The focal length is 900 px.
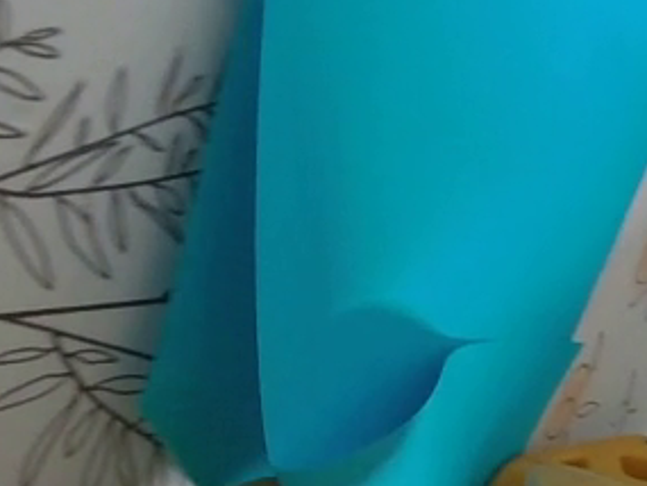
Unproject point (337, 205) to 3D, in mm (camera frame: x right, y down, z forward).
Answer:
(2, -4, 99)

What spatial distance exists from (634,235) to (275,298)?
9.4cm

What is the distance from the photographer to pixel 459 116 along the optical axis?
10.9 cm

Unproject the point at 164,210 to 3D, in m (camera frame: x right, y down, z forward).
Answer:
(-0.015, -0.003, 0.084)

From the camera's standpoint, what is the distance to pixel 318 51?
8.8 cm

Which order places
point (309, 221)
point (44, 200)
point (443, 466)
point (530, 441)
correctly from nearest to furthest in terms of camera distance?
point (44, 200) → point (309, 221) → point (443, 466) → point (530, 441)

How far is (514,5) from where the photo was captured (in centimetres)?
10.8

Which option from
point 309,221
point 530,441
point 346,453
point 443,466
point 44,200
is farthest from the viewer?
point 530,441

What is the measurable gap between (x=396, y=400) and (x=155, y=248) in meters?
0.048

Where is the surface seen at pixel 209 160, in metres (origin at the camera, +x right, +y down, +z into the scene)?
(-0.011, -0.008, 0.085)

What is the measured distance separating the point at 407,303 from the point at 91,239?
0.157 ft

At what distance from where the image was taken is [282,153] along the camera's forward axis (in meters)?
0.090

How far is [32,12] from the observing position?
68mm

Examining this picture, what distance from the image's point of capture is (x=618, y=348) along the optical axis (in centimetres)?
18.4

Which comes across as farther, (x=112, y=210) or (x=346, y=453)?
(x=346, y=453)

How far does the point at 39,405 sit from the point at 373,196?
4.2 centimetres

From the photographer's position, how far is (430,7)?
3.82 inches

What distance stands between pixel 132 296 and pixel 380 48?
36mm

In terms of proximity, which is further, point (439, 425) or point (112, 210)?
point (439, 425)

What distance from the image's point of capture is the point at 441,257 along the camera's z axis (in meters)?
0.118

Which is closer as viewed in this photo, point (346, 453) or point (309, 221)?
point (309, 221)

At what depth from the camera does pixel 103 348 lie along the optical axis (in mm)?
86

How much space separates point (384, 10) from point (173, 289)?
0.036m
